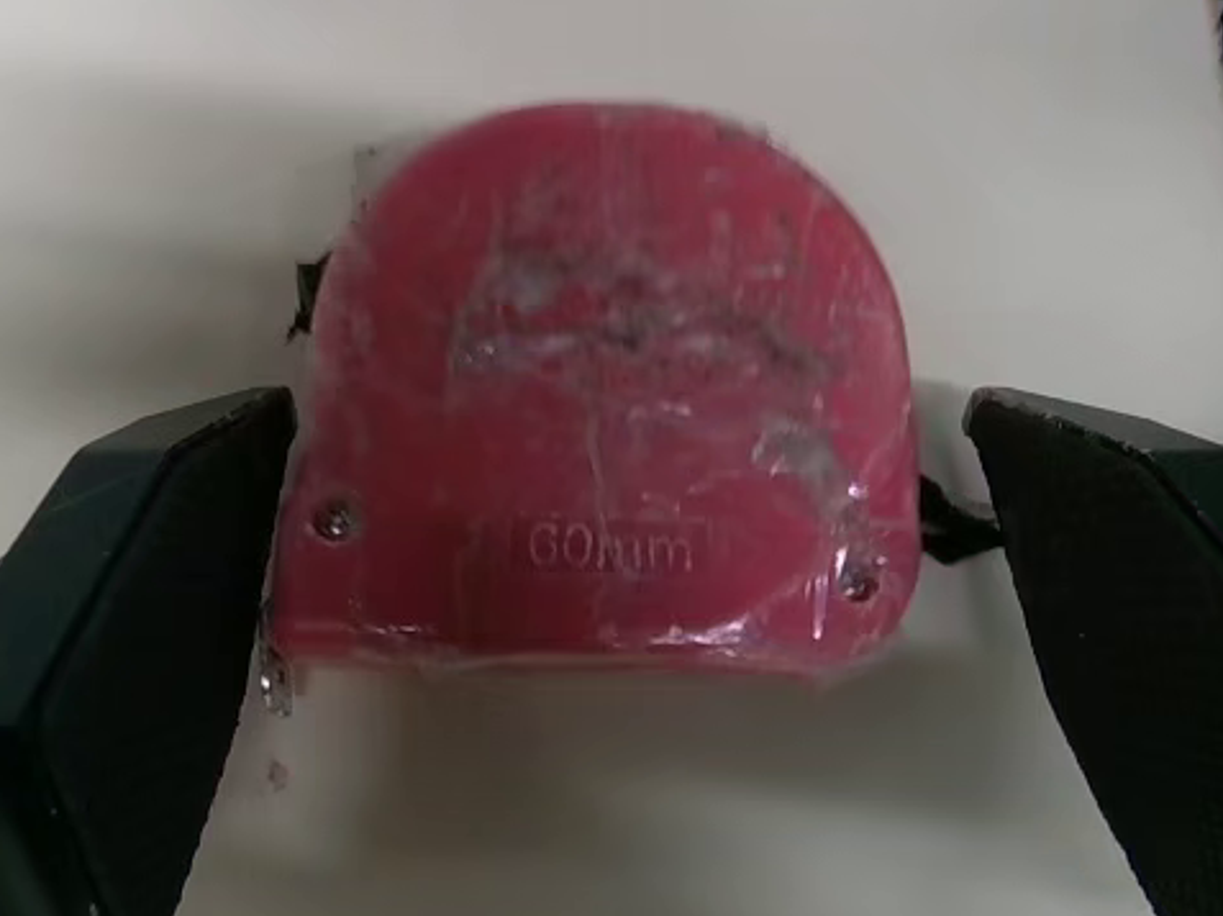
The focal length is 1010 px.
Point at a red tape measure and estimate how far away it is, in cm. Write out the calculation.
Location: (608, 424)
Edges: (310, 381), (908, 392)
Apparent size = sqrt((908 - 310)^2 + (392 - 381)^2) = 598 px
Real size ≈ 5.3 cm
Depth = focal length * real size / apparent size = 1010 * 5.3 / 598 = 9.0 cm
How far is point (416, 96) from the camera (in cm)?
11.8
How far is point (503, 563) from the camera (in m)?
0.08
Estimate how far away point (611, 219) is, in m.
0.09
